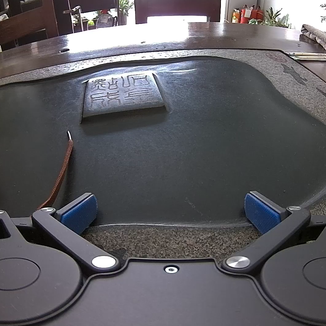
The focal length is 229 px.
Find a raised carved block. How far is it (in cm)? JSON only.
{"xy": [123, 95], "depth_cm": 25.3}
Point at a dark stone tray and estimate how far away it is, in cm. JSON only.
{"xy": [202, 150], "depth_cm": 19.0}
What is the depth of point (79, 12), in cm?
166.8
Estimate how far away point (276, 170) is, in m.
0.17
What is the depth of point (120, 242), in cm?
12.5
